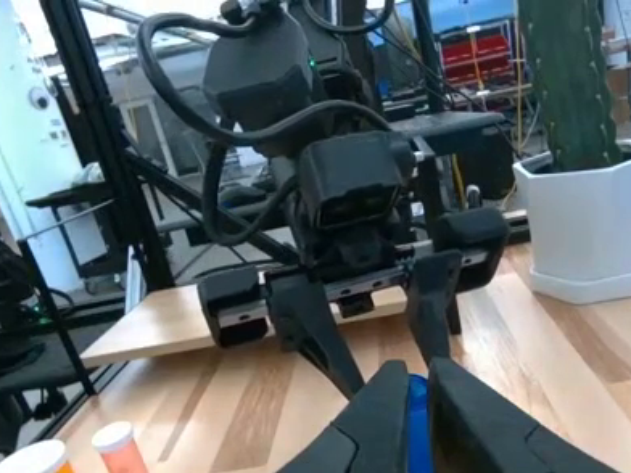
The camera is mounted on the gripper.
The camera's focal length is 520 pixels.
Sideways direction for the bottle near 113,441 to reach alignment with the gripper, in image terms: right.
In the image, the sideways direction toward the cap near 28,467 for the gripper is left.
